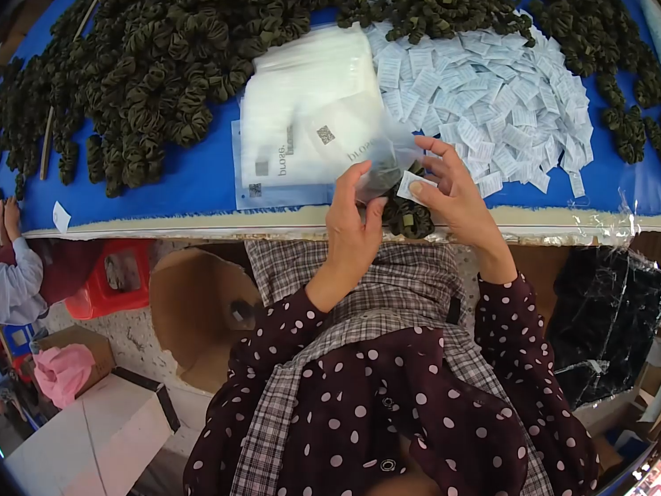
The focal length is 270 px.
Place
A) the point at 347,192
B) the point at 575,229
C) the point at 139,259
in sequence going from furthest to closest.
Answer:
the point at 139,259
the point at 575,229
the point at 347,192

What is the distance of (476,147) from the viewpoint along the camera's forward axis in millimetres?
330

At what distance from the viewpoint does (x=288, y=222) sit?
1.308 feet

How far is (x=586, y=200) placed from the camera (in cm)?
33.1

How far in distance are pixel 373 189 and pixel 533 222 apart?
28.3cm

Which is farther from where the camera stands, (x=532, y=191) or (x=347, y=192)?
(x=532, y=191)

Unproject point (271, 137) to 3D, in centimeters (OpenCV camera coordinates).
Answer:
(-9.0, -16.3, 37.7)

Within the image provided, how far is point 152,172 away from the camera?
0.365 m

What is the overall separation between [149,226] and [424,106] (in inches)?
20.05

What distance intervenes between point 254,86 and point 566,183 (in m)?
0.567

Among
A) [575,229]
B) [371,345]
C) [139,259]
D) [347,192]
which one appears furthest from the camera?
[139,259]

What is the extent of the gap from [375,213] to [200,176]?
0.946 ft

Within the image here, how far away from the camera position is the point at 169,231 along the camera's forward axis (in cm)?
42.2

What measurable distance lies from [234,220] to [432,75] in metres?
0.373

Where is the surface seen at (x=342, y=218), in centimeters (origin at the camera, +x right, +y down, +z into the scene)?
(1.3, -3.4, 30.8)

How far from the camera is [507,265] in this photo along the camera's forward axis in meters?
0.291

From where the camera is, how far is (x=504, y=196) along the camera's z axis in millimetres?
361

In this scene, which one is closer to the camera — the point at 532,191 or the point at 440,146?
the point at 440,146

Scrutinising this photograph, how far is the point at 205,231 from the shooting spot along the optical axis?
41.4cm

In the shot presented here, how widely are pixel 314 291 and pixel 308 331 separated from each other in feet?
0.184

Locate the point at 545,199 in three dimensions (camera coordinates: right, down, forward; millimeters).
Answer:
(366, -80, 352)

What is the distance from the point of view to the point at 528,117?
0.950 feet

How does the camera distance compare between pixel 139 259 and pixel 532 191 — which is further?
pixel 139 259
